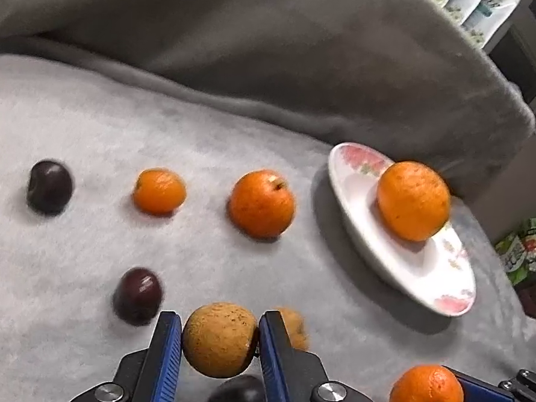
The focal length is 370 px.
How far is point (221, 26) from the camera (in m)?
0.267
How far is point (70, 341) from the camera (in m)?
0.137
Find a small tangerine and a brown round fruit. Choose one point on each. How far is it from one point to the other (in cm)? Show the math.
Small tangerine: at (159, 191), depth: about 19.3 cm
Brown round fruit: at (219, 339), depth: about 11.7 cm
Offset across the image: about 6.4 cm
Depth offset = 19.3 - 11.7 = 7.6 cm
Straight-line distance = sqrt(offset across the image^2 + depth offset^2) = sqrt(6.4^2 + 7.6^2) = 9.9 cm
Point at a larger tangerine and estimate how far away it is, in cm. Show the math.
Pixel: (261, 204)
Opposite edges: (236, 182), (288, 227)
Size in pixels = sqrt((288 - 236)^2 + (227 - 182)^2) = 69 px
Actual size: about 4.1 cm
Distance = focal length * actual size / size in pixels = 370 * 4.1 / 69 = 22.0 cm
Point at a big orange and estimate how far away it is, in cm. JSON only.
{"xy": [413, 201], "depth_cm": 27.9}
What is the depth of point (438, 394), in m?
0.134
